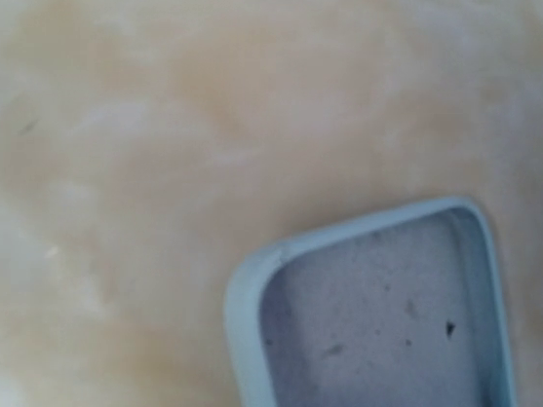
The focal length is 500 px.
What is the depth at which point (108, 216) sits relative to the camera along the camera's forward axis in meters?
0.115

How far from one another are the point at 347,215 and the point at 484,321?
0.051 m

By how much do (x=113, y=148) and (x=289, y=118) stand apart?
0.144 feet

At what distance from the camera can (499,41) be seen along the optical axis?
0.454ft

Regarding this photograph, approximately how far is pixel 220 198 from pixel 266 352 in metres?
0.039

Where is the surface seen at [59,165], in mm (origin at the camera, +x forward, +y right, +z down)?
(112, -50, -9)

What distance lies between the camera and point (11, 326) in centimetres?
11.0

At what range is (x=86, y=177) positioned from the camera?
11.4 centimetres

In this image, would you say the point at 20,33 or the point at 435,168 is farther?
the point at 435,168

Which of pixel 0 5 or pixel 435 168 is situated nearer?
pixel 0 5

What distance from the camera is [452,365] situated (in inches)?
5.09

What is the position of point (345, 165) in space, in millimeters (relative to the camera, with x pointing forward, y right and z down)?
(128, 19, -10)

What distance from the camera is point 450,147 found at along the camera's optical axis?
13.5 centimetres

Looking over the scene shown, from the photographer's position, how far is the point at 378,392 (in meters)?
0.120

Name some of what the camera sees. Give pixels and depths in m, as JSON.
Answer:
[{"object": "case", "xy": [373, 345], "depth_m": 0.120}]

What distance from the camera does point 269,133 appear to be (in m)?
0.123
